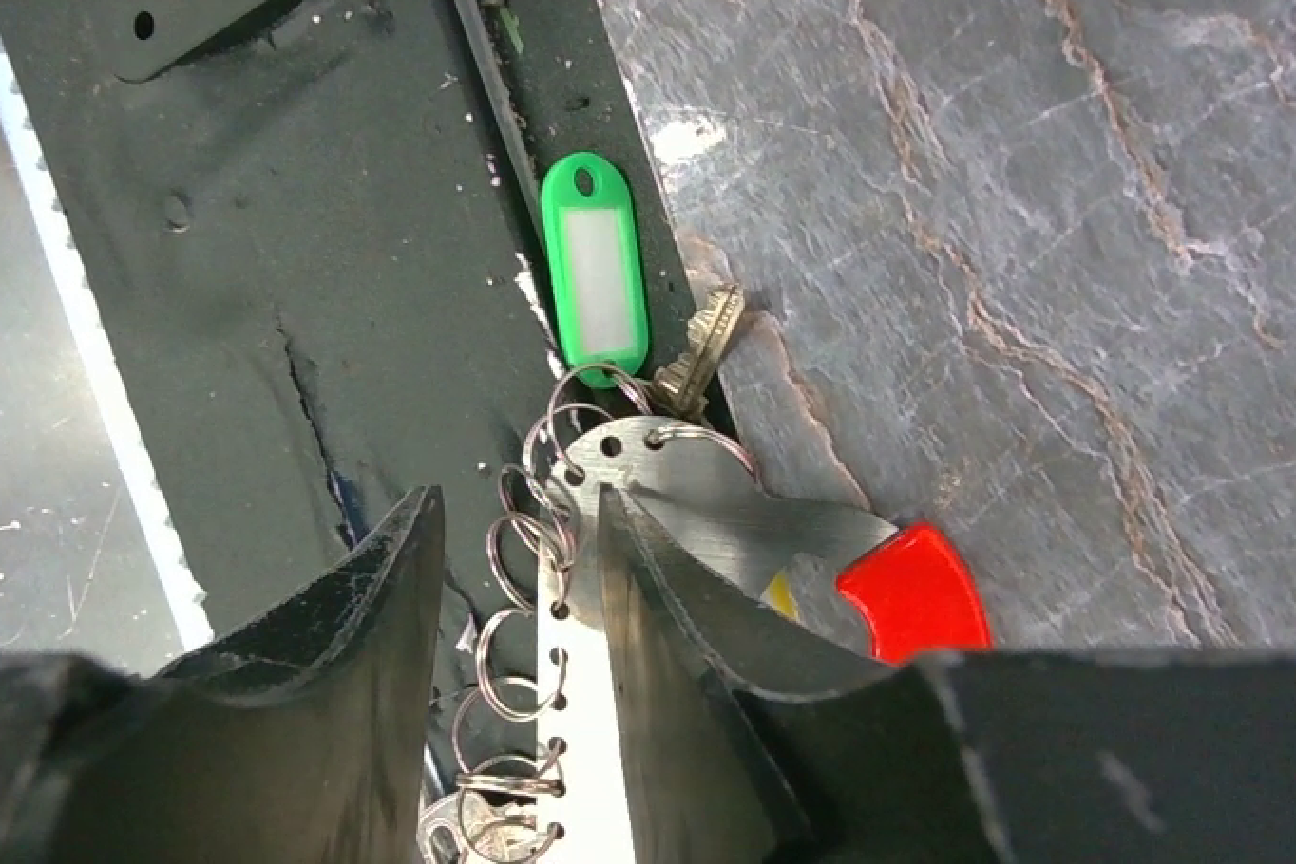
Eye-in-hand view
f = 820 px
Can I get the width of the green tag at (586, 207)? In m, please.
0.018 m
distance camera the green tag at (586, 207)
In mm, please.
162 mm
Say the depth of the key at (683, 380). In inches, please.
6.2 in
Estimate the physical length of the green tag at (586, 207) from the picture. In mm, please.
42 mm
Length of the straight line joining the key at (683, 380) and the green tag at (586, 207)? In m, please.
0.039 m
